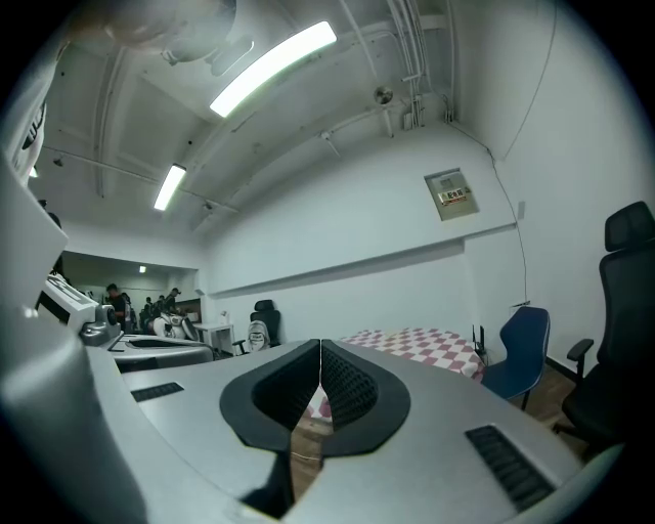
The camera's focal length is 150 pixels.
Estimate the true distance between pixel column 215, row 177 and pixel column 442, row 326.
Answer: Approximately 3.71 meters.
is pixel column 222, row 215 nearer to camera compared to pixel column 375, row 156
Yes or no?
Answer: No.
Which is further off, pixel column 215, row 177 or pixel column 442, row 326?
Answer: Pixel column 215, row 177.
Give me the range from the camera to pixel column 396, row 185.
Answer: Approximately 1.53 meters.
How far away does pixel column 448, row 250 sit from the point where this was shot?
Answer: Approximately 1.37 meters.
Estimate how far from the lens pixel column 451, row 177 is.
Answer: Approximately 1.30 meters.
